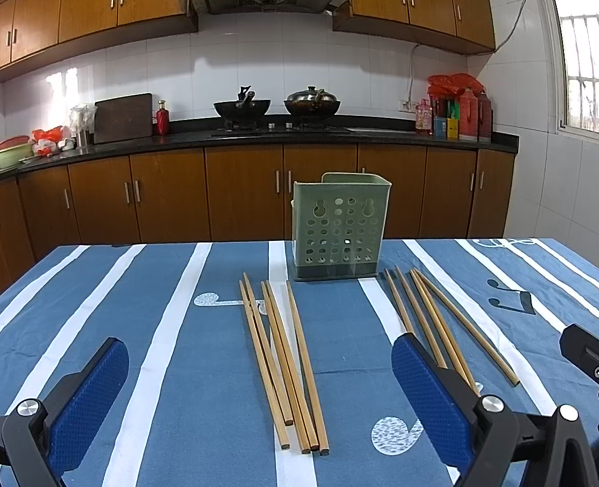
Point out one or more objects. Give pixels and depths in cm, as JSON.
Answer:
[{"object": "green perforated utensil holder", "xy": [339, 230], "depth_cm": 43.5}]

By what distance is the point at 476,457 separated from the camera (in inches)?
1.95

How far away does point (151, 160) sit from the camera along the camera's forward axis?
1.375 metres

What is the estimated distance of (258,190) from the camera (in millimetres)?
1531

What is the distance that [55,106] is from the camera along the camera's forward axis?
5.229ft

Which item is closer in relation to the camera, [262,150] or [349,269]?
[349,269]

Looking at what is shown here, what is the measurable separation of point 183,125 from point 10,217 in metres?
1.209

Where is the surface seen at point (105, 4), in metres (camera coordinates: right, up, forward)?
(-1.023, 1.360, 1.147)

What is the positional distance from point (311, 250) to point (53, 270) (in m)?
0.448

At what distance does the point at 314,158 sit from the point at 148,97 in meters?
1.149

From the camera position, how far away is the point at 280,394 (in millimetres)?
257

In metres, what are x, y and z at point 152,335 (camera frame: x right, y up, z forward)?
(-0.164, -0.105, 0.321)

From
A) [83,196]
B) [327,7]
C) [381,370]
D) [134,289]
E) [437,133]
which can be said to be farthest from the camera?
[437,133]

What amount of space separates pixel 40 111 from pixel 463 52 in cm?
319.2

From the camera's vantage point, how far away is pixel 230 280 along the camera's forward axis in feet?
1.475

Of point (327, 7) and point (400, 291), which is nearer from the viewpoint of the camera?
point (400, 291)

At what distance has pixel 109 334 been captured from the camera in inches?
12.19

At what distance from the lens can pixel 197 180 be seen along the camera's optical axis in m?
1.458
